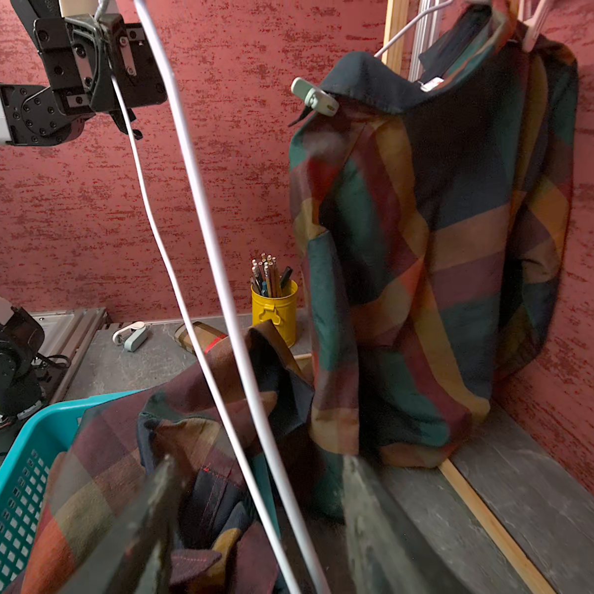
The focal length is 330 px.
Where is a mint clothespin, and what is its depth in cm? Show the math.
Position in the image: (314, 97)
Endpoints: (291, 84), (336, 112)
Apparent size = √((336 - 291)² + (112 - 84)²) = 53 px
True size ≈ 5.2 cm
Distance = focal length · true size / apparent size = 330 · 5.2 / 53 = 32.4 cm
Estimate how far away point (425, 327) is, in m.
0.451
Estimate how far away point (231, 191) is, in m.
0.749
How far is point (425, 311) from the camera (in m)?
0.449
